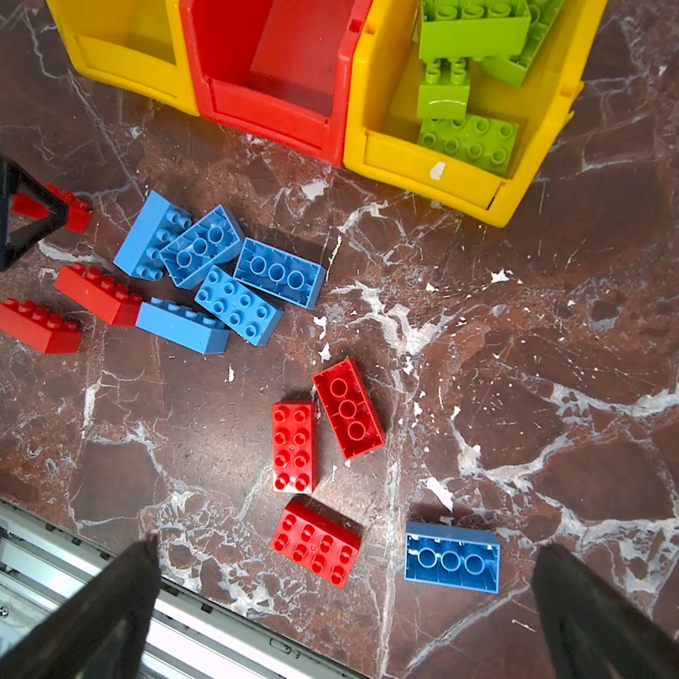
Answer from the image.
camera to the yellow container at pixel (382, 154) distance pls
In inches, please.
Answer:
It's roughly 10.1 inches from the lens.
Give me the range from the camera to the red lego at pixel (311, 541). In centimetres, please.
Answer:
Looks like 29.3 centimetres.
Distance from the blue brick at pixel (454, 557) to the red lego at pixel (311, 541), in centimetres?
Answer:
Roughly 10.6 centimetres in a straight line.
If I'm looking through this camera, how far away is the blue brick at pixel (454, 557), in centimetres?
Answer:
27.6 centimetres, roughly.
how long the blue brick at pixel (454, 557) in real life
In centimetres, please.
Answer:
6.6 centimetres end to end.
